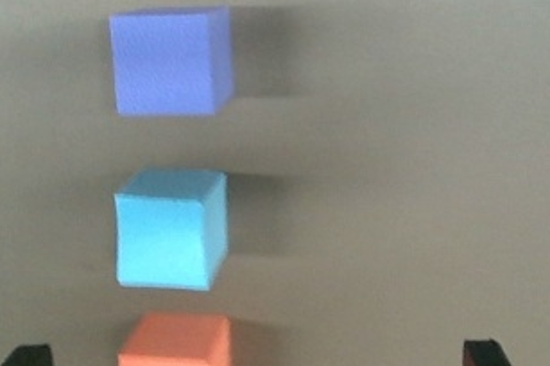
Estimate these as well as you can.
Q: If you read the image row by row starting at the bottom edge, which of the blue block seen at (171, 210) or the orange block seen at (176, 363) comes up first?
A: The orange block
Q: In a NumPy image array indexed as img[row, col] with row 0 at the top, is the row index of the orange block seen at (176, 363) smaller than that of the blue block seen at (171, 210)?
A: No
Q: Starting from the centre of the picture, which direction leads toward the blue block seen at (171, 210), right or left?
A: Left
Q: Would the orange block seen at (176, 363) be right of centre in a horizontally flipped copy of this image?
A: Yes
